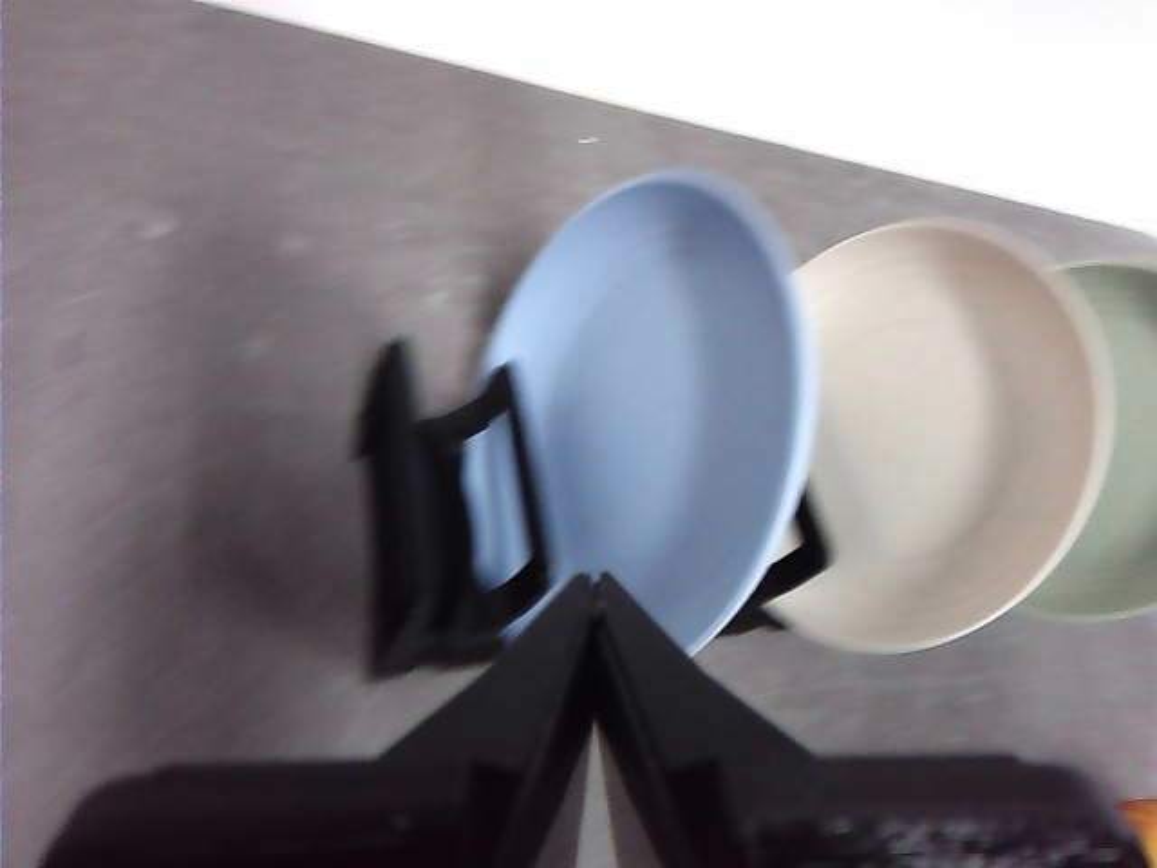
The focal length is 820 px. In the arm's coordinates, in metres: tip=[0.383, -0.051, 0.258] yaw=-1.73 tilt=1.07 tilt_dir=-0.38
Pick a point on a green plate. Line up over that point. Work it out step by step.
Green plate: pixel (1107, 577)
Going straight down, the gripper lands: below the image
Gap right in the image ~ 0.354 m
Gap up in the image ~ 0.156 m
Image right, in the arm's axes = (cos(yaw), sin(yaw)) = (cos(-1.73), sin(-1.73)) = (-0.159, -0.987)
Image up, in the arm's axes = (-sin(yaw), cos(yaw)) = (0.987, -0.159)
Move = gap right * image right + gap up * image up = 0.354 * (-0.159, -0.987) + 0.156 * (0.987, -0.159) = (0.098, -0.374) m
New position = tip + move = (0.383, -0.051) + (0.098, -0.374) = (0.481, -0.425) m
Distance to move = sqrt(0.098**2 + (-0.374)**2) = 0.387 m
Lined up to begin with (within 0.02 m)? 0.387 >= 0.02, so no
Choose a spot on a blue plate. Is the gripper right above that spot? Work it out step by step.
Blue plate: pixel (653, 339)
Going straight down, the gripper lands: below the image
Gap right in the image ~ 0.073 m
Gap up in the image ~ 0.195 m
Image right, in the arm's axes = (cos(yaw), sin(yaw)) = (cos(-1.73), sin(-1.73)) = (-0.159, -0.987)
Image up, in the arm's axes = (-sin(yaw), cos(yaw)) = (0.987, -0.159)
Move = gap right * image right + gap up * image up = 0.073 * (-0.159, -0.987) + 0.195 * (0.987, -0.159) = (0.181, -0.103) m
New position = tip + move = (0.383, -0.051) + (0.181, -0.103) = (0.564, -0.154) m
Distance to move = sqrt(0.181**2 + (-0.103)**2) = 0.208 m
Lined up (within 0.02 m)? 0.208 >= 0.02, so no
